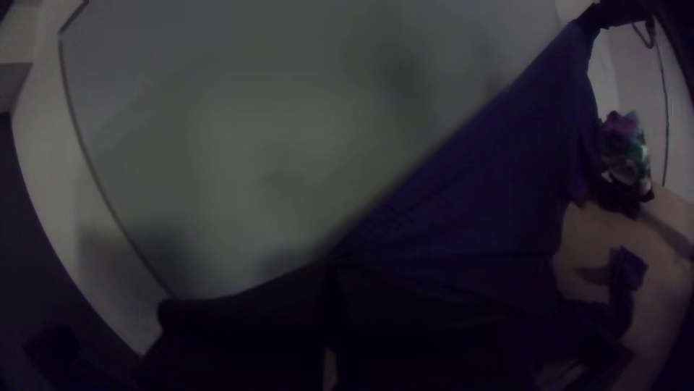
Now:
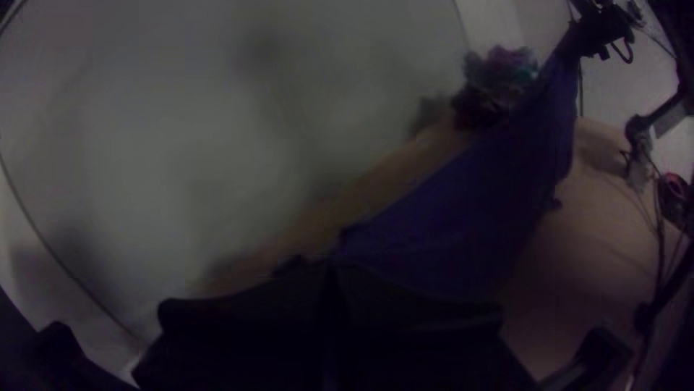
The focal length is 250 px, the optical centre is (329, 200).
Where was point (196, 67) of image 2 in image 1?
[339, 87]
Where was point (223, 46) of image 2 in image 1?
[369, 69]
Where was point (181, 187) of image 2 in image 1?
[308, 212]
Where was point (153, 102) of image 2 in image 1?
[288, 117]
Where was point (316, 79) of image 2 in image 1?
[457, 120]
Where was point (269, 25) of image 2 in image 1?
[415, 54]
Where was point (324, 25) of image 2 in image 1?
[465, 63]
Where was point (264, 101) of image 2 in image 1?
[407, 136]
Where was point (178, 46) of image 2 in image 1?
[319, 60]
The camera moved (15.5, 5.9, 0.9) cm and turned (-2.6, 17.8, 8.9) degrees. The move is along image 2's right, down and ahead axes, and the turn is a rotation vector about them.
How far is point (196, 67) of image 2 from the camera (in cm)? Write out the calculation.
Same point in image 1: (339, 87)
Lens distortion: too large to triangulate
Depth ≈ 50.7 cm
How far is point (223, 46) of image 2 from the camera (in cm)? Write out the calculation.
Same point in image 1: (369, 69)
Lens distortion: too large to triangulate
Depth ≈ 51.9 cm
